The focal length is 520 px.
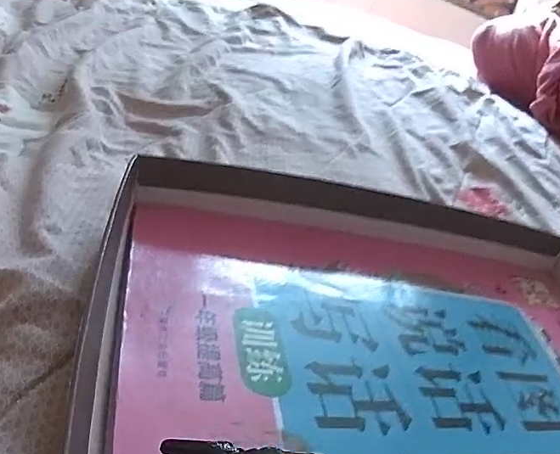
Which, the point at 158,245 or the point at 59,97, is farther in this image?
the point at 59,97

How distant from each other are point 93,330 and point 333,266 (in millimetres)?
146

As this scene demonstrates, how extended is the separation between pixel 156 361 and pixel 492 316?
7.49 inches

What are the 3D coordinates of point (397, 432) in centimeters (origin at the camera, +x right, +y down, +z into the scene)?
(4.5, 7.6, 18.3)

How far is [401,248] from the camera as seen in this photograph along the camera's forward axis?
31.3cm

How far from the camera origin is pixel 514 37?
1.018 m

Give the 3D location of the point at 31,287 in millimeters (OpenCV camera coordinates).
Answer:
(-101, 21, 197)

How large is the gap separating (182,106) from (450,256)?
260 mm

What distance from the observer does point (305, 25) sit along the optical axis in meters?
0.941

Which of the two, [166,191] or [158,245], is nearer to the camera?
[158,245]

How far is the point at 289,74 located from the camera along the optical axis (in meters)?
0.596

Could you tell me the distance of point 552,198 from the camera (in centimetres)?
53.7

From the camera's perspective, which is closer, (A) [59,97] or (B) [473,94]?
(A) [59,97]

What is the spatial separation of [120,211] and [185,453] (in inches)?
5.35

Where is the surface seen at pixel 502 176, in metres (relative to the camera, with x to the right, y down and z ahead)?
(0.225, -0.059, 0.502)

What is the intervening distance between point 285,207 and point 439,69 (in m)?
0.777

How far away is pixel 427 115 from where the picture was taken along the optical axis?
63.7cm

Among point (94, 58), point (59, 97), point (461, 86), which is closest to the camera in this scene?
point (59, 97)

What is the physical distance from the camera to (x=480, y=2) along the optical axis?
8.724 ft

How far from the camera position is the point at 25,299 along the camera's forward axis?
192 millimetres

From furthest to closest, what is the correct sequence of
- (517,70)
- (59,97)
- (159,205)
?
(517,70) > (59,97) > (159,205)

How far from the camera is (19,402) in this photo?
6.16 inches

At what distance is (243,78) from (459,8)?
2.693 m
